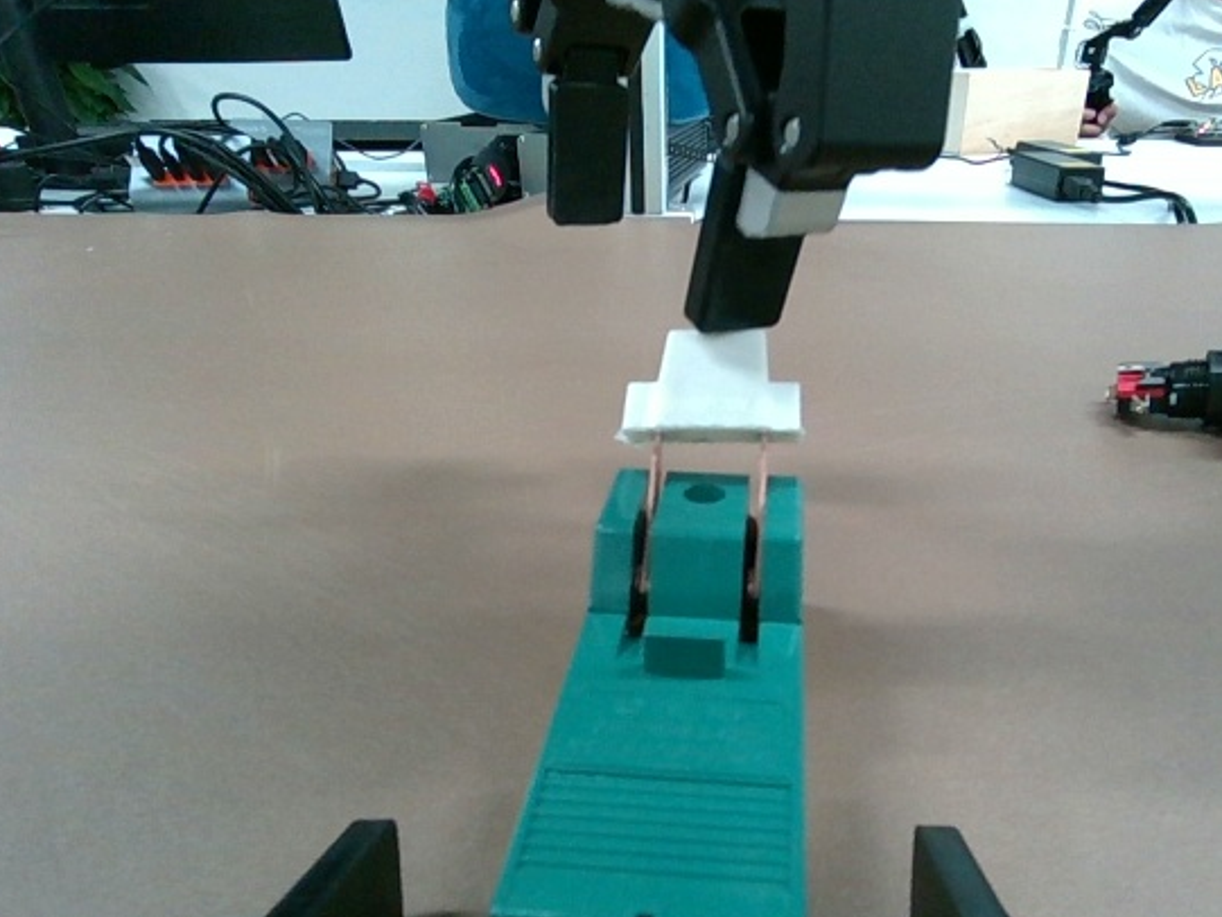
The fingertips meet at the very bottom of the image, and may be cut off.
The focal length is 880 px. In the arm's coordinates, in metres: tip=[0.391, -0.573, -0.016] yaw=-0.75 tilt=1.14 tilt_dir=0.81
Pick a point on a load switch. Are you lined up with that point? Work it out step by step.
Load switch: at (665, 760)
Going straight down, the gripper lands at: (659, 875)
Gap right in the picture ≈ 0.002 m
Gap up in the picture ≈ -0.006 m (measured parallel to the ground, though from here the point appears above the landing spot)
Picture right, in the arm's axes = (cos(yaw), sin(yaw)) = (cos(-0.75), sin(-0.75)) = (0.732, -0.682)
Picture up, in the arm's axes = (-sin(yaw), cos(yaw)) = (0.682, 0.732)
Move = gap right × picture right + gap up × picture up = 0.002 × (0.732, -0.682) + (-0.006) × (0.682, 0.732) = (-0.003, -0.006) m
Goal = tip + move = (0.391, -0.573) + (-0.003, -0.006) = (0.388, -0.579) m
Length of the move = √((-0.003)² + (-0.006)²) = 0.007 m
Lined up (within 0.02 m)? 0.007 < 0.02, so yes
